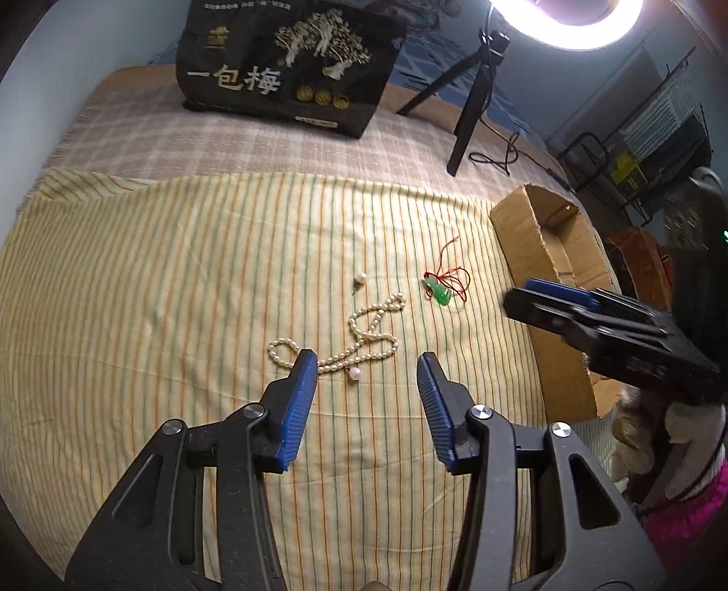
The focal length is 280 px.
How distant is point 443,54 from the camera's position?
0.734 m

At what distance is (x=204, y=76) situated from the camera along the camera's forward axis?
0.651 ft

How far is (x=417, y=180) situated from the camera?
29.2 cm

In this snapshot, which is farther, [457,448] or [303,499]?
[303,499]

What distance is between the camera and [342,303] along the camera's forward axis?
0.678 ft

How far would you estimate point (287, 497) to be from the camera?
0.453 ft

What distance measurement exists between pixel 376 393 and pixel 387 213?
159 millimetres

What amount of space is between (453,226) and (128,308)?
30.1cm

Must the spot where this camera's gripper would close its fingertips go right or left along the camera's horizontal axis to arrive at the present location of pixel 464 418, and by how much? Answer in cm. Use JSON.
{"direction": "right", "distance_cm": 3.0}

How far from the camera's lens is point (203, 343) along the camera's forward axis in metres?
0.160

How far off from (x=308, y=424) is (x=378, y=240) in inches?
6.14

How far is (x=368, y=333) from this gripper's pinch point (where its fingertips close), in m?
0.071

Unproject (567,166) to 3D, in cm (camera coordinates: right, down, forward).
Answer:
(149.1, -88.6, 153.2)

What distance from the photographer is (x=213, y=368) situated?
15.6cm

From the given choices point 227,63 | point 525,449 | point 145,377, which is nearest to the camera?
point 525,449

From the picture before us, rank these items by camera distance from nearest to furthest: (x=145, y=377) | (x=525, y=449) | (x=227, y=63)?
(x=525, y=449) < (x=145, y=377) < (x=227, y=63)

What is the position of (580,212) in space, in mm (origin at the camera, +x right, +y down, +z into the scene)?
(319, -111, 315)

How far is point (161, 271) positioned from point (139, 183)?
98mm

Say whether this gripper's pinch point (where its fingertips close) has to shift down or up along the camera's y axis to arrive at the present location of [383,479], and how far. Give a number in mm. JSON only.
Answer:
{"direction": "down", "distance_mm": 100}

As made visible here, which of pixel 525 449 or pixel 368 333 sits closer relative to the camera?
pixel 525 449

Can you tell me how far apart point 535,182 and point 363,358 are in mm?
457

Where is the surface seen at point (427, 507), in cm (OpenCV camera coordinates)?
(4.8, 16.8, 16.1)

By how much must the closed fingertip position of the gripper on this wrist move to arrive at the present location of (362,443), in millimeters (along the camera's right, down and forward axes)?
(-1, 72, 39)

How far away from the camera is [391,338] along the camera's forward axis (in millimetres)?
207

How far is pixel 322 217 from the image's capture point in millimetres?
228

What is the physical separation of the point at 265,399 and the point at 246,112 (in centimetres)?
30.1
